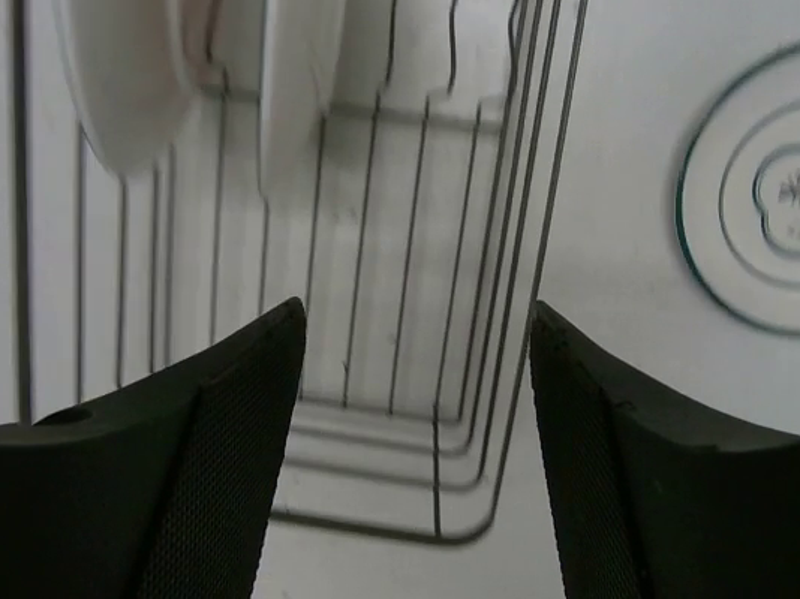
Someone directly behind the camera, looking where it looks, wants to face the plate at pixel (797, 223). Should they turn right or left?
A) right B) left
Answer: A
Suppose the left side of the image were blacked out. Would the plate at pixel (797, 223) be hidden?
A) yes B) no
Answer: B
